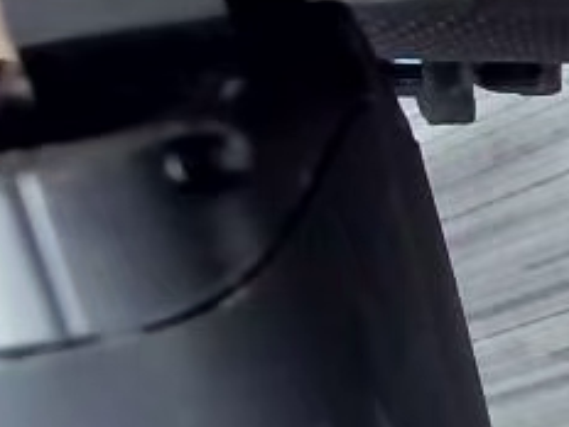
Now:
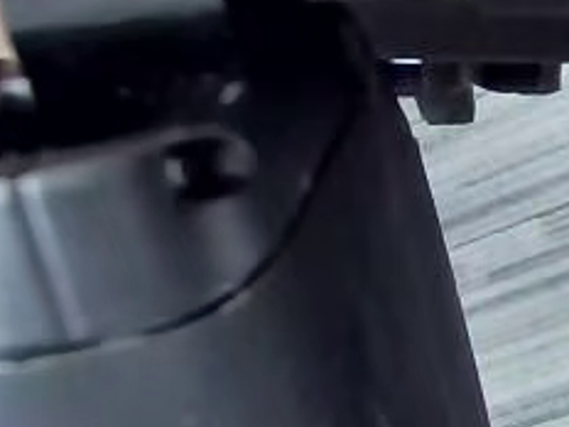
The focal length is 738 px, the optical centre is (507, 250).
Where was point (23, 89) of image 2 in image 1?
on the gripper
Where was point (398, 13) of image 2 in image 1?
on the gripper
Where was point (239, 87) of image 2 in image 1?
on the gripper
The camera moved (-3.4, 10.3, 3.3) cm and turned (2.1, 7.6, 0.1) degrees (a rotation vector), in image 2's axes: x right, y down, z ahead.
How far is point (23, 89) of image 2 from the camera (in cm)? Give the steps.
Same point in image 1: it moves with the camera, so can't triangulate
Depth ≈ 5.4 cm
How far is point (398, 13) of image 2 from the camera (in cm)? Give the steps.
Same point in image 1: it moves with the camera, so can't triangulate
Depth ≈ 6.9 cm
